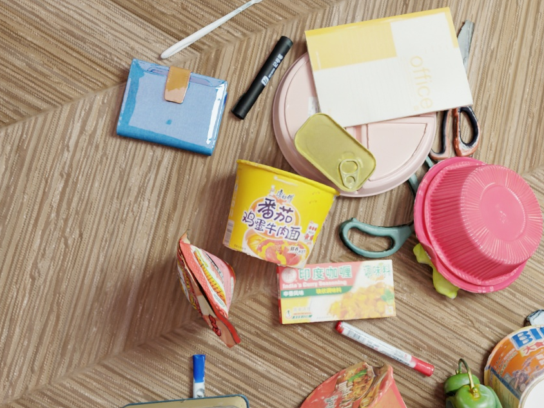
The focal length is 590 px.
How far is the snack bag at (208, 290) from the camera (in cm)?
68.9
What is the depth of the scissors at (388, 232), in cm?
82.2
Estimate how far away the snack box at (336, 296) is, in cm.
79.6
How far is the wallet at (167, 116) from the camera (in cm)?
79.2
